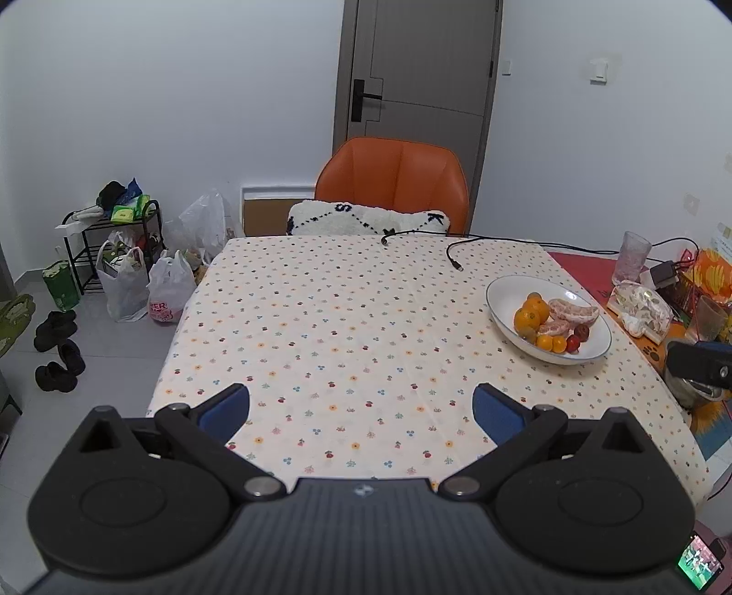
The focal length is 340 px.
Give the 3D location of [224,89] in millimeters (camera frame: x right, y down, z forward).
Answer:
(-710, -1099, 1371)

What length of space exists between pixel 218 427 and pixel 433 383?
0.957 feet

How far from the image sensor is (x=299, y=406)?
0.324 m

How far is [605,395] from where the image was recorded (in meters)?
0.353

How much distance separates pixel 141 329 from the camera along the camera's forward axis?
147.4 cm

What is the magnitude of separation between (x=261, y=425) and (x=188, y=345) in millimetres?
155

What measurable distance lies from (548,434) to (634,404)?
42.0 centimetres

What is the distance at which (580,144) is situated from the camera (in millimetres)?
1039

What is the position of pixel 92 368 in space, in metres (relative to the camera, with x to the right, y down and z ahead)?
(-1.278, 0.294, 1.208)

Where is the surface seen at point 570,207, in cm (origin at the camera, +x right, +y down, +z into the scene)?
(83.9, -40.3, 116.2)

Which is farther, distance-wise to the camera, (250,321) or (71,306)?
(71,306)

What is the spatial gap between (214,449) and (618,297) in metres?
0.686

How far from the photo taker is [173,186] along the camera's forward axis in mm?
1597

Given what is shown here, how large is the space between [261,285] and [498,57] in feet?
6.214

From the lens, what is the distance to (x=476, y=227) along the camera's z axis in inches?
77.05

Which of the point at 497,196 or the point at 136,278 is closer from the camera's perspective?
the point at 136,278

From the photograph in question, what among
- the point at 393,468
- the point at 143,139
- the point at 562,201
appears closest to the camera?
the point at 393,468

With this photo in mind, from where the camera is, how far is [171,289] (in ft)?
4.536

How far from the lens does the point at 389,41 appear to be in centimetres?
135.9

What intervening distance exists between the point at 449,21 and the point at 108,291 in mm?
2297

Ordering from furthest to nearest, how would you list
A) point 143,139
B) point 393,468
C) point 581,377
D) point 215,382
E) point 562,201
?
point 143,139 > point 562,201 > point 581,377 > point 215,382 > point 393,468

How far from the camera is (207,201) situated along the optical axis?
58.54 inches
